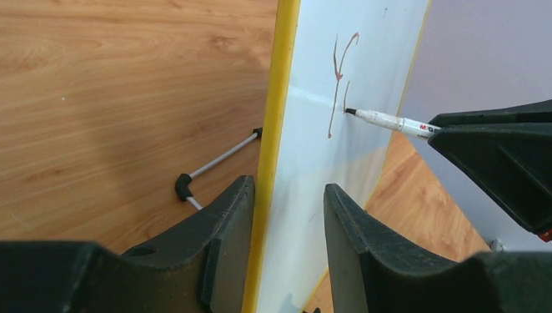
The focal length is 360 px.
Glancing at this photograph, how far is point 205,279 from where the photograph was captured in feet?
0.231

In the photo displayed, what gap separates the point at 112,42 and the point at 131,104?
0.073 meters

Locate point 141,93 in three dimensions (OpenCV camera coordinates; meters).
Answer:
(-0.125, -0.059, 0.338)

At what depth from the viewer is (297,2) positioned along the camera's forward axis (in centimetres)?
11.1

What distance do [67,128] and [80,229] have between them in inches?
3.15

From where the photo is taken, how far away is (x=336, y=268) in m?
0.100

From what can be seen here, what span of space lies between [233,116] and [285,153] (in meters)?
0.275

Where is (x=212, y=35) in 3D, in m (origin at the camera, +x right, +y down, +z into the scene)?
(-0.083, -0.158, 0.466)

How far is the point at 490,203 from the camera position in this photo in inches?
29.38

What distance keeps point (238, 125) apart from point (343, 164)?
0.191 meters

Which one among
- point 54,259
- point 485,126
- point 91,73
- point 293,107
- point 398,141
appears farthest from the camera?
point 398,141

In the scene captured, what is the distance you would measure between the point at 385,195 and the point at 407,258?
1.597 feet

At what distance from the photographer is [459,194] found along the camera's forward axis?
2.539ft

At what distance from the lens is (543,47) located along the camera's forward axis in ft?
2.038

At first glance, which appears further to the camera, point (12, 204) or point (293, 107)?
point (12, 204)

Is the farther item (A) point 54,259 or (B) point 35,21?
(B) point 35,21

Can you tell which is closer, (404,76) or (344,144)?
(344,144)

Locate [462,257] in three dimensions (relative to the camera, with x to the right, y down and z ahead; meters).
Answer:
(0.313, 0.169, 0.595)

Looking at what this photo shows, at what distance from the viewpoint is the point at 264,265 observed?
0.533 ft

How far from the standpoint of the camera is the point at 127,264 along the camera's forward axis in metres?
0.043

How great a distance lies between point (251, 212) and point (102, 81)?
0.244m

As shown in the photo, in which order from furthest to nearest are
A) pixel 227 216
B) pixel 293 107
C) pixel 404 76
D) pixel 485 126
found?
pixel 404 76, pixel 485 126, pixel 293 107, pixel 227 216

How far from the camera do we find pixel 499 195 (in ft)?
0.679
